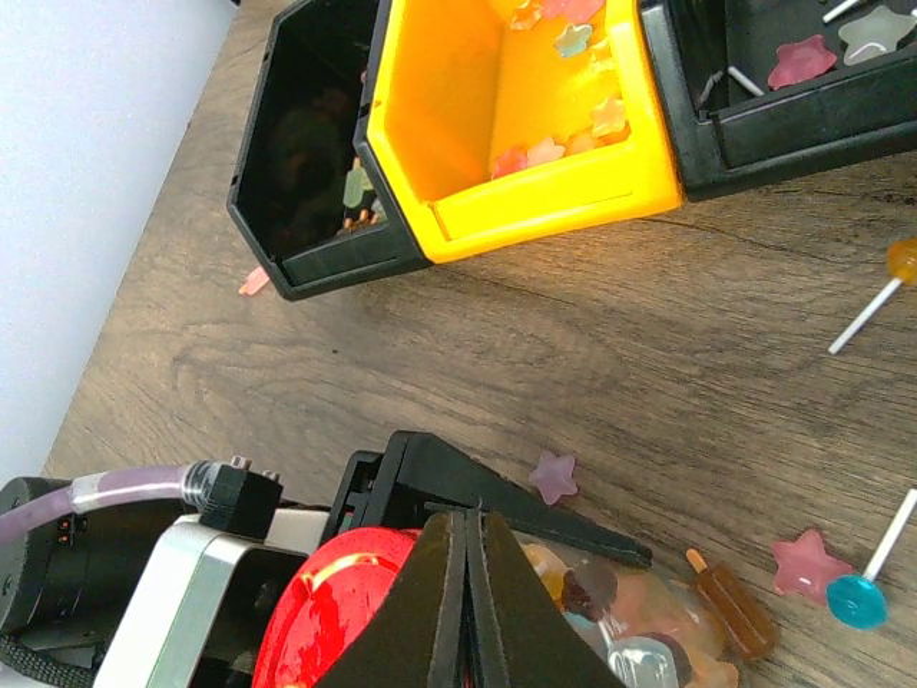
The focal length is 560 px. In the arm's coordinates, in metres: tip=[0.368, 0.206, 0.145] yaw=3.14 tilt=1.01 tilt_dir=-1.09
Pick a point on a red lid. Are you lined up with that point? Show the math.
Red lid: at (341, 584)
Where the gripper would land if lowered straight down: (689, 566)
Offset right in the picture ≈ -0.032 m
Offset up in the picture ≈ -0.006 m
Picture right, in the arm's axes = (cos(yaw), sin(yaw)) = (cos(3.14), sin(3.14)) = (-1.000, 0.002)
Picture up, in the arm's axes = (-sin(yaw), cos(yaw)) = (-0.002, -1.000)
Move = offset right · picture right + offset up · picture up = -0.032 · (-1.000, 0.002) + (-0.006) · (-0.002, -1.000) = (0.032, 0.006) m
Target = tip + move = (0.368, 0.206) + (0.032, 0.006) = (0.400, 0.212) m
Distance to move = √(0.032² + 0.006²) = 0.033 m
Lined up (within 0.02 m)? 0.033 ≥ 0.02, so no
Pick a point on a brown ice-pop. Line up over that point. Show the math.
Brown ice-pop: at (752, 634)
Where the gripper would land if lowered straight down: (689, 566)
Offset right in the picture ≈ 0.017 m
Offset up in the picture ≈ -0.020 m
Picture right, in the arm's axes = (cos(yaw), sin(yaw)) = (cos(3.14), sin(3.14)) = (-1.000, 0.002)
Picture up, in the arm's axes = (-sin(yaw), cos(yaw)) = (-0.002, -1.000)
Move = offset right · picture right + offset up · picture up = 0.017 · (-1.000, 0.002) + (-0.020) · (-0.002, -1.000) = (-0.017, 0.020) m
Target = tip + move = (0.368, 0.206) + (-0.017, 0.020) = (0.351, 0.226) m
Distance to move = √((-0.017)² + 0.020²) = 0.026 m
Lined up before moving (within 0.02 m)? 0.026 ≥ 0.02, so no
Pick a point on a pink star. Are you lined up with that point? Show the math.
Pink star: at (807, 566)
Where the gripper would land if lowered straight down: (689, 566)
Offset right in the picture ≈ 0.036 m
Offset up in the picture ≈ -0.001 m
Picture right, in the arm's axes = (cos(yaw), sin(yaw)) = (cos(3.14), sin(3.14)) = (-1.000, 0.002)
Picture up, in the arm's axes = (-sin(yaw), cos(yaw)) = (-0.002, -1.000)
Move = offset right · picture right + offset up · picture up = 0.036 · (-1.000, 0.002) + (-0.001) · (-0.002, -1.000) = (-0.036, 0.001) m
Target = tip + move = (0.368, 0.206) + (-0.036, 0.001) = (0.332, 0.207) m
Distance to move = √((-0.036)² + 0.001²) = 0.036 m
Lined up (within 0.02 m)? 0.036 ≥ 0.02, so no
